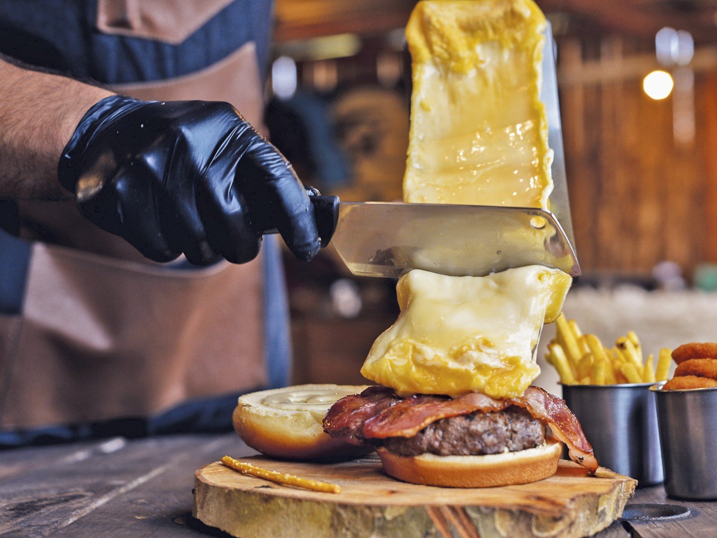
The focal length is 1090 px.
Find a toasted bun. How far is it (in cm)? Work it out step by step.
Position in the image: (475, 467)
Opposite edges: (385, 470), (556, 463)
Span in pixels = sqrt((556 - 385)^2 + (470 - 463)^2) = 171 px
Real span ≈ 10.4 cm
Distance = focal length * real span / span in pixels = 1090 * 10.4 / 171 = 66.3 cm
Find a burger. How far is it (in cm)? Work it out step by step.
Position in the image: (464, 384)
Opposite edges: (395, 477), (550, 271)
Span in pixels = sqrt((550 - 395)^2 + (477 - 271)^2) = 258 px
Real span ≈ 16.4 cm
Distance = focal length * real span / span in pixels = 1090 * 16.4 / 258 = 69.3 cm
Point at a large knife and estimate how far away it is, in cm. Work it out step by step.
Position in the image: (458, 224)
Opposite edges: (340, 254), (566, 192)
Span in pixels = sqrt((566 - 340)^2 + (254 - 192)^2) = 234 px
Real span ≈ 15.7 cm
Distance = focal length * real span / span in pixels = 1090 * 15.7 / 234 = 73.1 cm
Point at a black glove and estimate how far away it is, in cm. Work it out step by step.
Position in the image: (184, 182)
Opposite edges: (66, 146), (315, 223)
Span in pixels = sqrt((315 - 66)^2 + (223 - 146)^2) = 261 px
Real span ≈ 16.6 cm
Distance = focal length * real span / span in pixels = 1090 * 16.6 / 261 = 69.3 cm
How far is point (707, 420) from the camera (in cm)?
70.2
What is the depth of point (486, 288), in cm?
72.6
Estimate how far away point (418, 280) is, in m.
0.736
